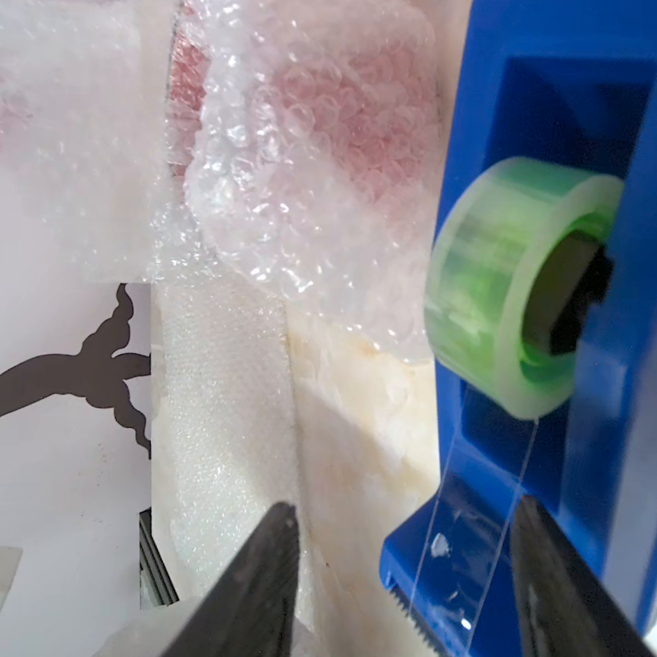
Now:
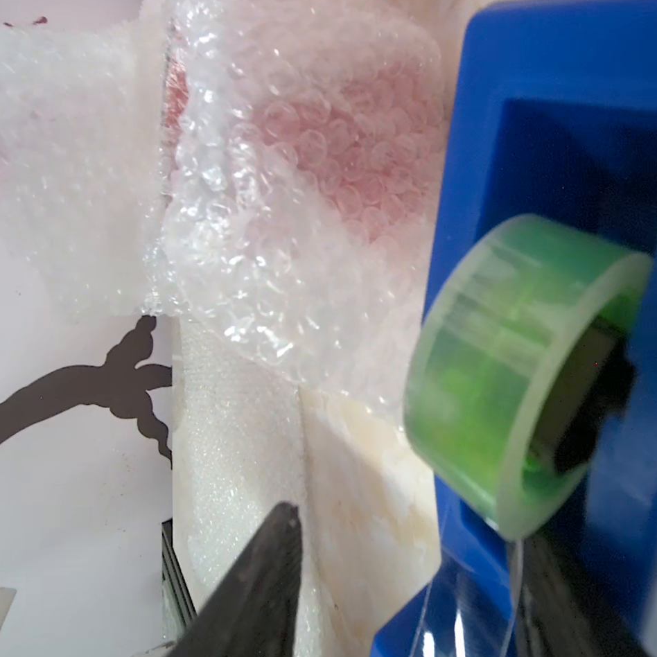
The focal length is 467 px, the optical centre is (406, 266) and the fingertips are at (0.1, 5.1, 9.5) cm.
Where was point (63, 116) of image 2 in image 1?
[78, 84]
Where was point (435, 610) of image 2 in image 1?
[441, 517]
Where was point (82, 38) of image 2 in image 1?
[92, 11]
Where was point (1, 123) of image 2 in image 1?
[21, 88]
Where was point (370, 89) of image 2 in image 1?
[373, 63]
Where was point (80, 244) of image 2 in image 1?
[89, 211]
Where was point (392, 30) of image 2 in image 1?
[393, 9]
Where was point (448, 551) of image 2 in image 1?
[451, 467]
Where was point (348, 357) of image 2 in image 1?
[359, 297]
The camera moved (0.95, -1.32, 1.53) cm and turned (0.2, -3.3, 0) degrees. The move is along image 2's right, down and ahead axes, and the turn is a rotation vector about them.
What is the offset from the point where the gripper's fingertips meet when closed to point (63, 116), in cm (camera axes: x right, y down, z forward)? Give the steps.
In image 1: (78, 84)
Lens distortion: small
Corrected for the turn = (78, 84) rotated by (-0.2, 3.3, 0) degrees = (117, 93)
Disparity in x = 117 − 63 = 54 px
Pixels from centre = 117 − 406 = -289 px
Depth = (focal length × move right − pixels from centre × move ahead) / disparity = (467 × 0.95 − (-289) × 1.53) / 54 = (443.65 − (-442.17)) / 54 = 885.82 / 54 = 16.4 cm
Right of the camera ≈ -12.1 cm
Down from the camera ≈ -4.9 cm
From the fingertips = (right, down, depth) − fingertips = (-12.1, -4.9, 16.4) − (0.1, 5.1, 9.5) = (-12.2, -10.0, 6.9) cm
Between the fingers? no
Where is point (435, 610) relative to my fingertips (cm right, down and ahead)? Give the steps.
In image 1: (441, 517)
Lens distortion: small
Corrected for the turn = (441, 517) rotated by (-0.2, 3.3, 0) degrees = (468, 521)
Disparity in y = 521 − 610 = -89 px
Pixels from centre = 521 − 266 = 255 px
Depth = (focal length × move down − pixels from centre × move ahead) / disparity = (467 × (-1.32) − 255 × 1.53) / (-89) = (-616.44 − 390.15) / (-89) = -1006.59 / (-89) = 11.3 cm
Right of the camera ≈ 0.7 cm
Down from the camera ≈ 7.8 cm
From the fingertips = (right, down, depth) − fingertips = (0.7, 7.8, 11.3) − (0.1, 5.1, 9.5) = (0.6, 2.7, 1.8) cm
Between the fingers? no
